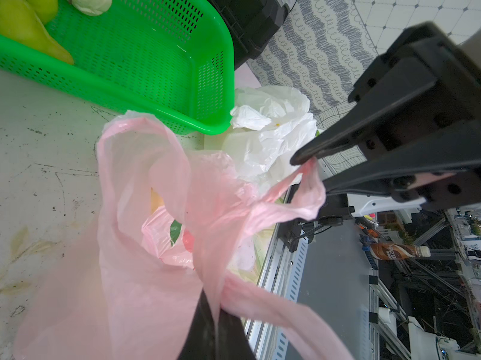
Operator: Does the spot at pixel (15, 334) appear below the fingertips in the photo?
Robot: Yes.
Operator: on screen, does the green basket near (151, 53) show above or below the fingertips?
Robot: Above.
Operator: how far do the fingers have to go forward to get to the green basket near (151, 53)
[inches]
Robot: Roughly 15.7 inches.
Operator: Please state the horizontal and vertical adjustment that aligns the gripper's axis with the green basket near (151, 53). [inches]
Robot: Left by 5.0 inches, up by 4.3 inches.
